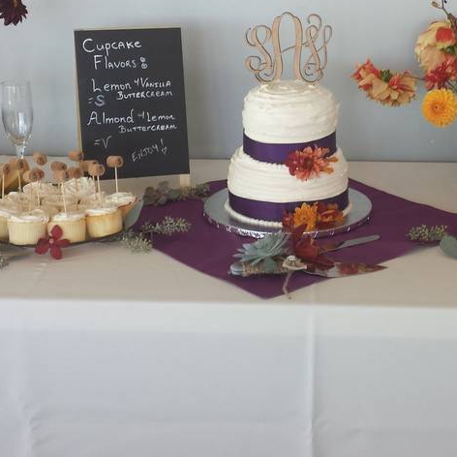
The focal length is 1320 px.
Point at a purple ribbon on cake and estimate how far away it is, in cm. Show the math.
Position in the image: (276, 207)
Endpoints: (231, 208), (348, 201)
Apparent span = √((348 − 231)² + (208 − 201)²) = 117 px
Actual span ≈ 21.6 cm
Distance from the camera = focal length × actual span / apparent span = 1320 × 21.6 / 117 = 243.7 cm
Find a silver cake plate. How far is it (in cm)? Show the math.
Position in the image: (258, 230)
Endpoints: (205, 217), (368, 217)
Apparent span = 368 − 205 = 163 px
Actual span ≈ 31.0 cm
Distance from the camera = focal length × actual span / apparent span = 1320 × 31.0 / 163 = 251.0 cm
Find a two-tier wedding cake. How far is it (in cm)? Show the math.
Position in the image: (286, 154)
Endpoints: (268, 224), (307, 82)
Apparent span = √((307 − 268)² + (224 − 82)²) = 147 px
Actual span ≈ 26.9 cm
Distance from the camera = focal length × actual span / apparent span = 1320 × 26.9 / 147 = 241.6 cm
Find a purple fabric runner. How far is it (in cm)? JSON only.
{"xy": [226, 244], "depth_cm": 241.7}
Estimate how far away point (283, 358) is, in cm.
220.0
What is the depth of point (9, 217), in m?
2.36
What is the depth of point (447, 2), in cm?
279.3
